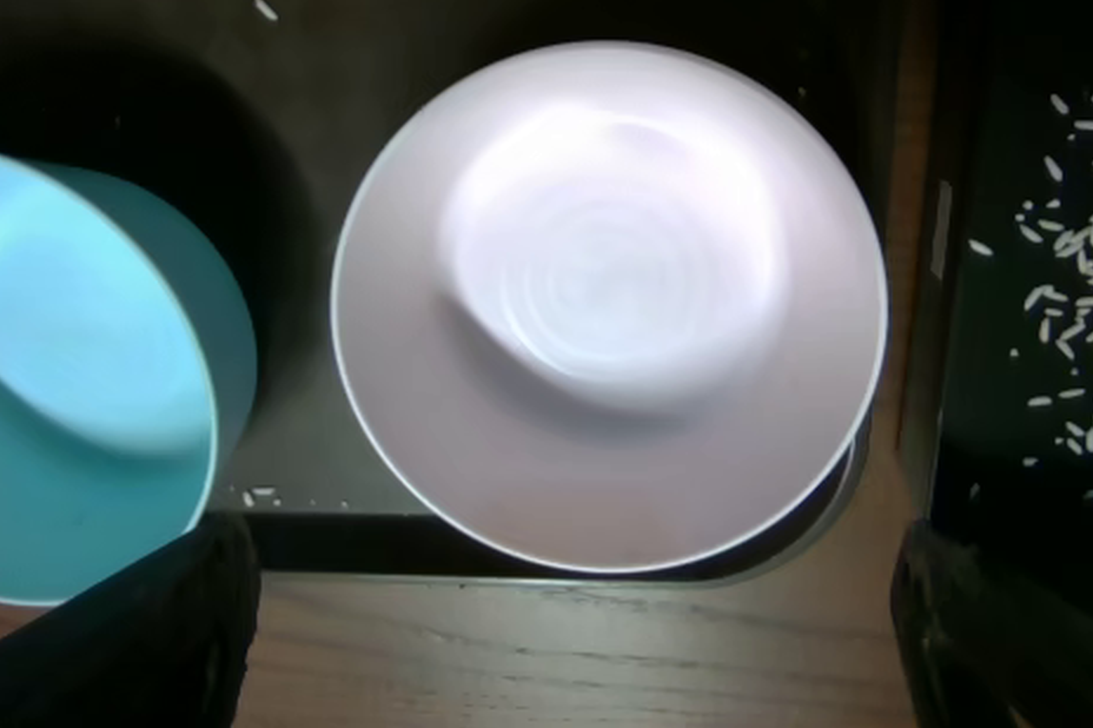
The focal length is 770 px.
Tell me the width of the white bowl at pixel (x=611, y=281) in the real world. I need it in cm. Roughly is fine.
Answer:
12 cm
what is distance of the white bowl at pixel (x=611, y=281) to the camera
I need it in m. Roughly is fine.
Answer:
0.21 m
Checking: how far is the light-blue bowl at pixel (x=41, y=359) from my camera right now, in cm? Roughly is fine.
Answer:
23 cm
